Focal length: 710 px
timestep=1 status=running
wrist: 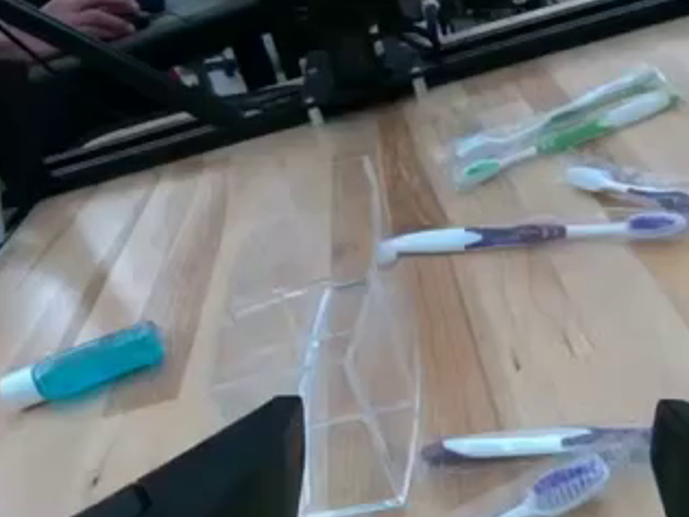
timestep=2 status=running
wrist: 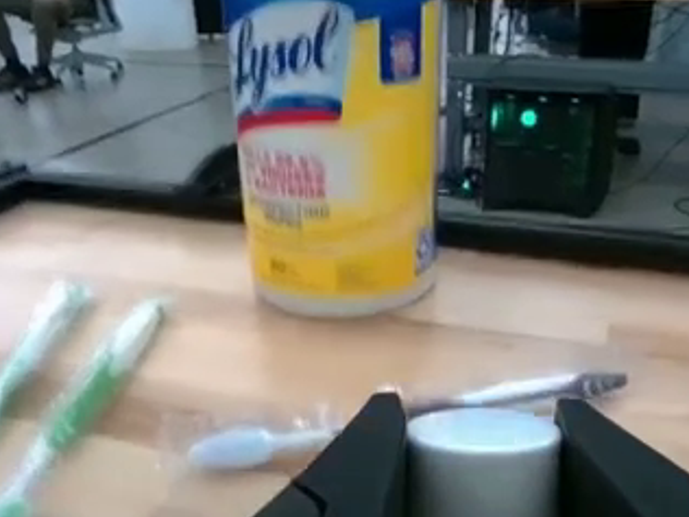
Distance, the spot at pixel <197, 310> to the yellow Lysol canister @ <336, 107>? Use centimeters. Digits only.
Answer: 13.9
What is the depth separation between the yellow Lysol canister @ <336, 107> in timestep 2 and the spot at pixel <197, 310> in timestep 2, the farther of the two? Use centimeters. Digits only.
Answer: 6.6
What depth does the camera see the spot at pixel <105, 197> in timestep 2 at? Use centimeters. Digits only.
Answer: 55.5
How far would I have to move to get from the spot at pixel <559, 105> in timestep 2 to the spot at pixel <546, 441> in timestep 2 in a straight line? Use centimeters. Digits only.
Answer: 288.1
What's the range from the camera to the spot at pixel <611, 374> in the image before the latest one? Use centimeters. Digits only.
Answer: 30.6
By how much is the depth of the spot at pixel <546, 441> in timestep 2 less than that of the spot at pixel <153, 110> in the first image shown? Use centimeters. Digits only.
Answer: 91.1
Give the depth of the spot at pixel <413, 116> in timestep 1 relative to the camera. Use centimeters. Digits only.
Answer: 66.3
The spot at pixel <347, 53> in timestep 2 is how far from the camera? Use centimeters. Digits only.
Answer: 31.6
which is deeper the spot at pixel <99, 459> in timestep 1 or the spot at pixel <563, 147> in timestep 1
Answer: spot at pixel <563, 147> in timestep 1
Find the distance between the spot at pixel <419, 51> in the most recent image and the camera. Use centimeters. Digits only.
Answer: 33.1
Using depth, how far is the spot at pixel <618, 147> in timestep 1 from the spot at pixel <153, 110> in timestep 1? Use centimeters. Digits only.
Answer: 68.8
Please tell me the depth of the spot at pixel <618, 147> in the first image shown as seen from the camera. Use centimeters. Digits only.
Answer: 49.1
